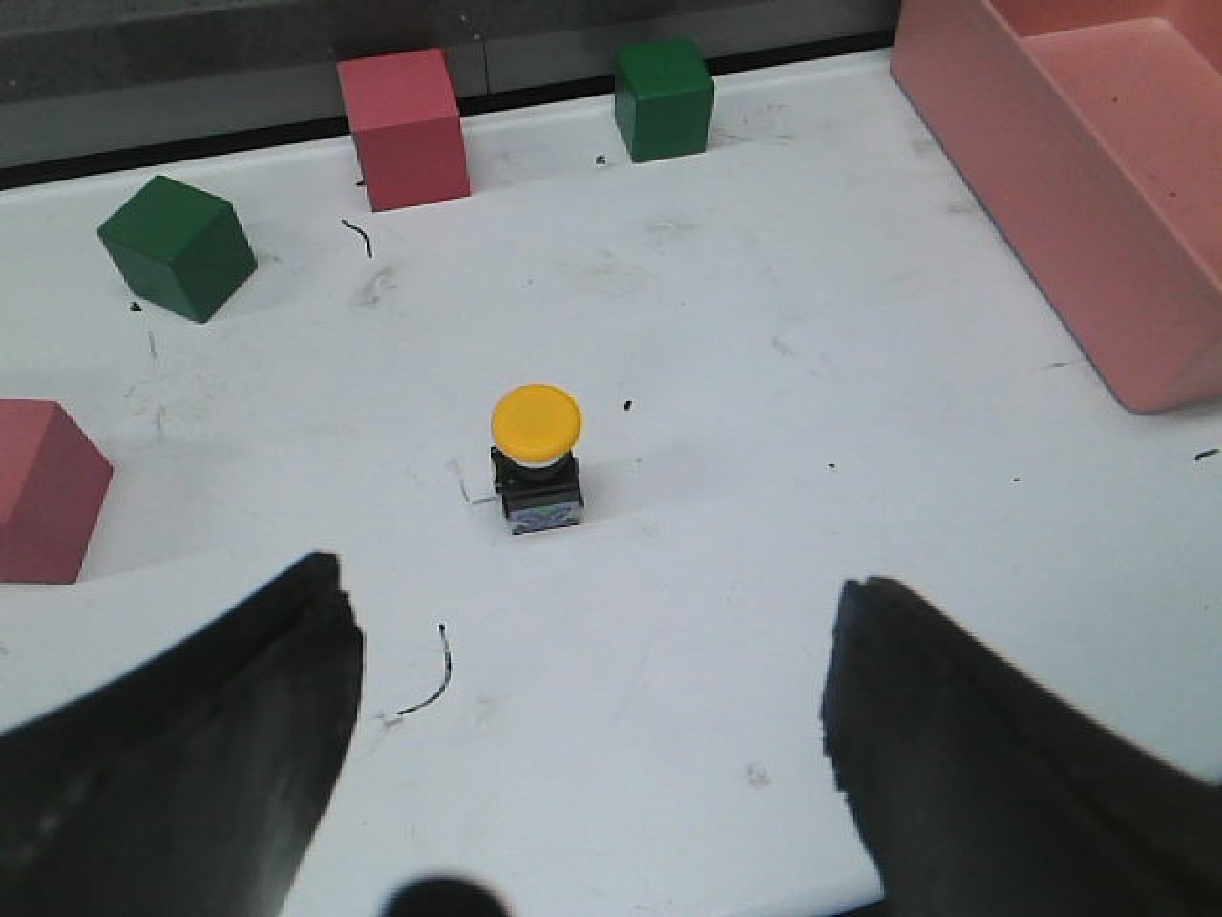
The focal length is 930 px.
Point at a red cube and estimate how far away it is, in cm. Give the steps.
Pixel: (401, 104)
Edge pixels: (353, 139), (458, 118)
Size in pixels = √((458 − 353)² + (139 − 118)²) = 107 px
Physical size ≈ 5.7 cm
Distance from the camera = focal length × physical size ÷ size in pixels = 930 × 5.7 ÷ 107 = 49.5 cm
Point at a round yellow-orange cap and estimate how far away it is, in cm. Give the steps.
Pixel: (537, 419)
Edge pixels: (491, 425), (581, 425)
Size in pixels = 581 − 491 = 90 px
Physical size ≈ 3.6 cm
Distance from the camera = focal length × physical size ÷ size in pixels = 930 × 3.6 ÷ 90 = 37.2 cm
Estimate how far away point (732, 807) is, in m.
0.373
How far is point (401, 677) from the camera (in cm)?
39.8
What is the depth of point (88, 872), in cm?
6.4
